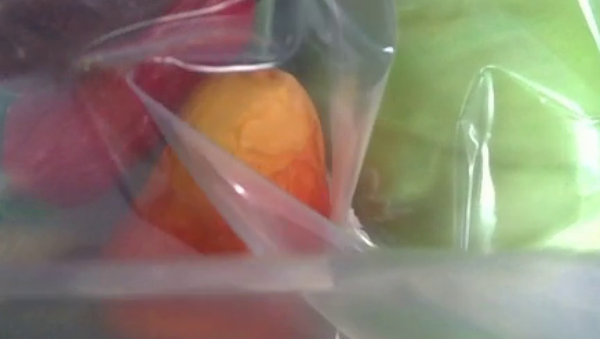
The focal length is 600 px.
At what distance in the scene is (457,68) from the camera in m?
0.11

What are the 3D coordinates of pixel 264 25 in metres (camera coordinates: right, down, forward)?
(-0.006, -0.025, 0.101)

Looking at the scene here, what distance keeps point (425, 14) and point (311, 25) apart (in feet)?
0.07

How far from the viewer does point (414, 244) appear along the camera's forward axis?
0.12 m

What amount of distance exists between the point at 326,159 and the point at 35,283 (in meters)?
0.07

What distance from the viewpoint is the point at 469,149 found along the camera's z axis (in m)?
0.12

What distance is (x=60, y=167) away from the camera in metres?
0.10

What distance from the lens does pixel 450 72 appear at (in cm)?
11.2

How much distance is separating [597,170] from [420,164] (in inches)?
1.40

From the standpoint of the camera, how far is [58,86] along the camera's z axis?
0.321 ft

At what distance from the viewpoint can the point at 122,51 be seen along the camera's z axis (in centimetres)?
9.7

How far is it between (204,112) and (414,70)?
3.9cm

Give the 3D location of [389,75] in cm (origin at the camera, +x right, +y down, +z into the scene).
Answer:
(1.6, -1.7, 10.9)

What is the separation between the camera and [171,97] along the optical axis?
0.10 meters

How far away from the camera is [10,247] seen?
12.4 cm

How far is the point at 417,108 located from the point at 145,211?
53mm

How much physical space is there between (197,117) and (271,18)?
21 millimetres

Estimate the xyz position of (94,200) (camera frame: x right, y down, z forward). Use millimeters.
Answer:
(-37, 6, 105)
